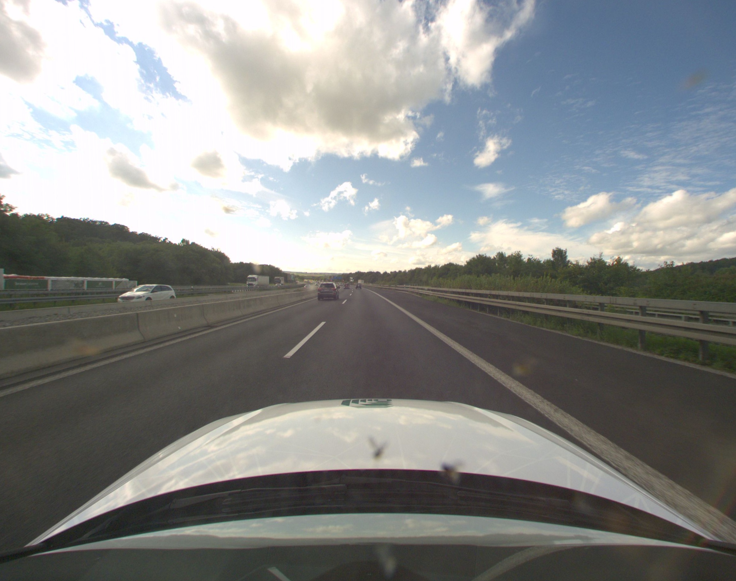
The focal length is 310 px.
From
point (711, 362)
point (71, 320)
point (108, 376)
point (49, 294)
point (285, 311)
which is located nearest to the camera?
point (108, 376)

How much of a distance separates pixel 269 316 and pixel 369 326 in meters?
6.50

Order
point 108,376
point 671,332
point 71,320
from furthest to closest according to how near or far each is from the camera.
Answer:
point 71,320 → point 671,332 → point 108,376

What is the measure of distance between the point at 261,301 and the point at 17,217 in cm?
4205

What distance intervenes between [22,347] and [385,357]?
687cm

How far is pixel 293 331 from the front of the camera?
10.2 meters

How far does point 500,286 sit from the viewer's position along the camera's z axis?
622 inches

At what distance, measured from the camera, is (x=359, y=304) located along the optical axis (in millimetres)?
22934

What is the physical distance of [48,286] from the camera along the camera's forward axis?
2510 cm

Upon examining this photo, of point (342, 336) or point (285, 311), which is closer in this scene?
point (342, 336)

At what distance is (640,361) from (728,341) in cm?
138

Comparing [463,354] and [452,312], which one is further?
[452,312]

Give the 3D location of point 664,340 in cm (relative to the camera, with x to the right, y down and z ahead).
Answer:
(698, 114, 743)

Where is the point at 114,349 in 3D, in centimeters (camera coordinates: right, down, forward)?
(-624, 144, 752)

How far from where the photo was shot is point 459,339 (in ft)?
27.1

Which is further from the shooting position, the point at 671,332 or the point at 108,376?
the point at 671,332

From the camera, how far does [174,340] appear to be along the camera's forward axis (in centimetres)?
868

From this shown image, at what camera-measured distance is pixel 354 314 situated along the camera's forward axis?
50.5 ft

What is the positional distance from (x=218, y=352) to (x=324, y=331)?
11.8 ft

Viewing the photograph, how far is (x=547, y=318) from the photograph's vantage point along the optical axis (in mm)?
11619

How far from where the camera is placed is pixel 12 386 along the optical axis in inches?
188

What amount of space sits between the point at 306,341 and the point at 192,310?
18.8ft

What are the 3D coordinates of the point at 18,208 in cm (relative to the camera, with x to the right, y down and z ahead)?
(-4492, -1038, 3850)
